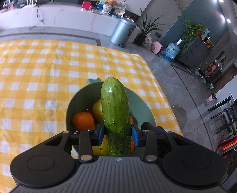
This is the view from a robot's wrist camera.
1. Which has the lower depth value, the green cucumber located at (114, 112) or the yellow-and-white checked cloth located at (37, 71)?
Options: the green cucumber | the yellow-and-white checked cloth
the green cucumber
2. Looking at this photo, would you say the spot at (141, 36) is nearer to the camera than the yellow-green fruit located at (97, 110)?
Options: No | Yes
No
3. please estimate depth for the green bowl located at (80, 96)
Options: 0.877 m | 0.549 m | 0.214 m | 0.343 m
0.214 m
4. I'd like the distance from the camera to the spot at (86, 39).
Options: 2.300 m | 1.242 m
1.242 m
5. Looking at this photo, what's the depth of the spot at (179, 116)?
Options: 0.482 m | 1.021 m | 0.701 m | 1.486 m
0.701 m
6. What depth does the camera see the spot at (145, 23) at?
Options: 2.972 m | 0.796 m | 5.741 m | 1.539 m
1.539 m
